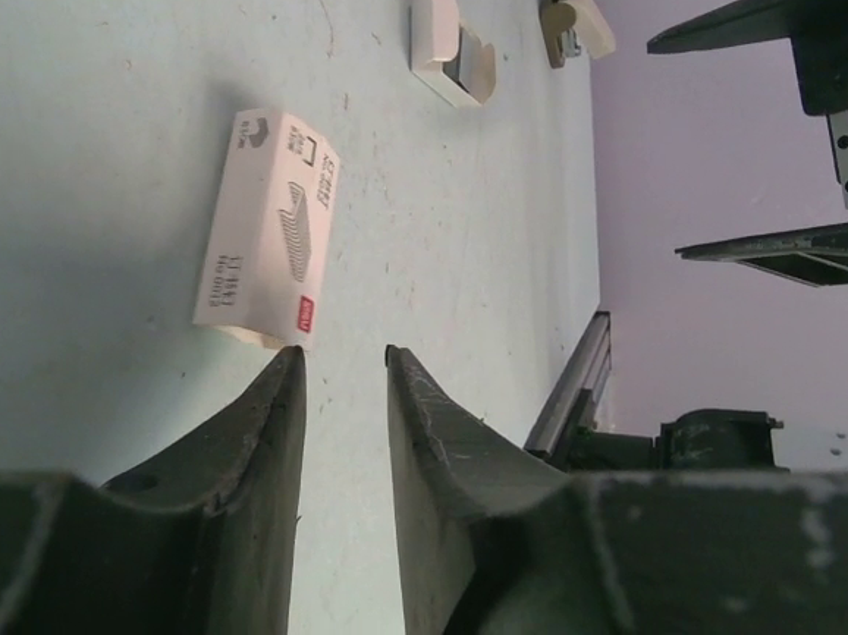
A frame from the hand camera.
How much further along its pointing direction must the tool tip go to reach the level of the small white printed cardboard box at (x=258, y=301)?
0.7 cm

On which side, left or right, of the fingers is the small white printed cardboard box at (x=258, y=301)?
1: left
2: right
1

